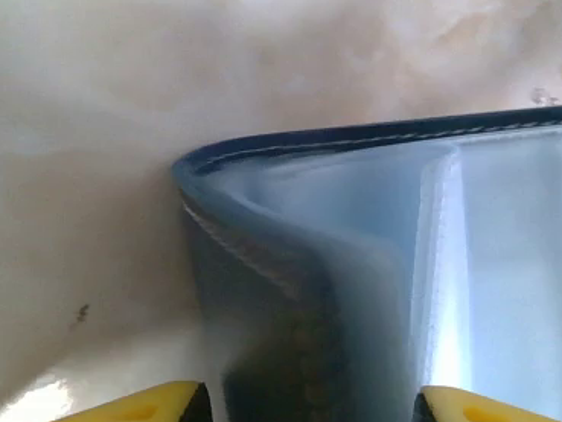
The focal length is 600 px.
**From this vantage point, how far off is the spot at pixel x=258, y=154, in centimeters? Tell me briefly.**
Seen from the camera, the spot at pixel x=258, y=154 lies at a depth of 12.6 centimeters.

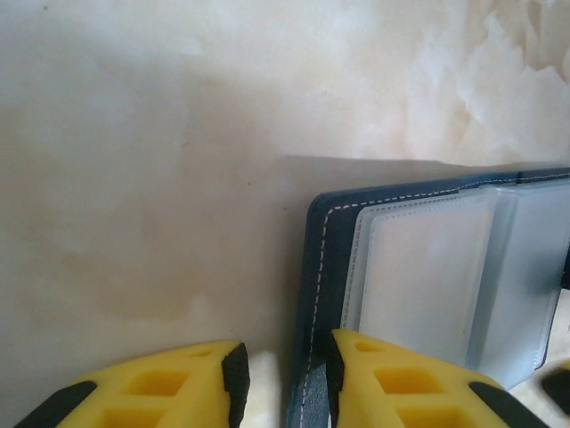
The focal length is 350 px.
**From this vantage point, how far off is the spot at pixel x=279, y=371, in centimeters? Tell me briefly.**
Seen from the camera, the spot at pixel x=279, y=371 lies at a depth of 9.9 centimeters.

